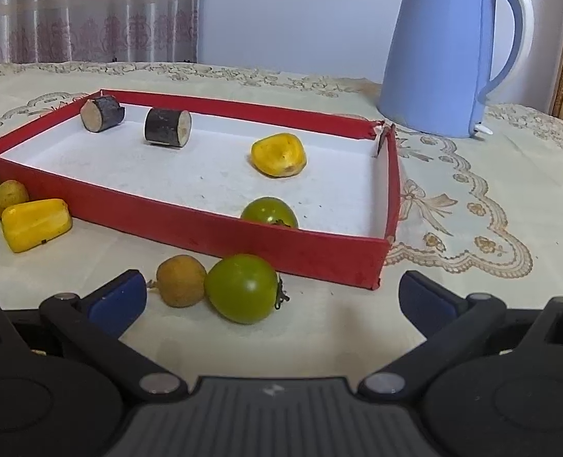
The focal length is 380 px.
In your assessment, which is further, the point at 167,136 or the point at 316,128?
the point at 316,128

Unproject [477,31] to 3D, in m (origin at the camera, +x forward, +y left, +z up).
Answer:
(0.381, -0.244, 0.233)

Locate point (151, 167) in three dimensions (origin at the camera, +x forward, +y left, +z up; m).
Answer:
(0.303, 0.108, 0.049)

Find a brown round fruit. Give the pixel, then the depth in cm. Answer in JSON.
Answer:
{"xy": [181, 280], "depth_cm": 17.8}

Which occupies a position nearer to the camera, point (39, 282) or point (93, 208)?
point (39, 282)

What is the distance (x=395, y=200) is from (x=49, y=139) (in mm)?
314

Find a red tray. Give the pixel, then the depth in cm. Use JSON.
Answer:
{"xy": [181, 224], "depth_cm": 21.1}

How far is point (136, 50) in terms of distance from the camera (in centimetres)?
116.3

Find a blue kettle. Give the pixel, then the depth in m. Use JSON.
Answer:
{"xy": [444, 49], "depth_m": 0.402}

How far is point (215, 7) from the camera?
120.1 cm

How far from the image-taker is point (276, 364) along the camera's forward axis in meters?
0.166

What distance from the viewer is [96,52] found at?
995mm

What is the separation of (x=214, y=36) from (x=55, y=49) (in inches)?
23.26

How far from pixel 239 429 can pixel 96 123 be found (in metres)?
0.374

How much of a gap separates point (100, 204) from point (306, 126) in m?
0.210

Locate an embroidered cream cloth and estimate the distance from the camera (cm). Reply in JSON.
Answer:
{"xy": [515, 213], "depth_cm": 29.7}

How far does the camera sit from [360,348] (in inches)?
6.95

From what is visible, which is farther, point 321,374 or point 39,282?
point 39,282

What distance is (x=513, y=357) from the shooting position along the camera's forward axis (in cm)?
5.9

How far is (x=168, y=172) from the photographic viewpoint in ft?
0.983

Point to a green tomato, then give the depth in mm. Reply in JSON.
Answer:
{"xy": [243, 288], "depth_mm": 172}

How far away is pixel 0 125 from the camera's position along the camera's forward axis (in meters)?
0.362
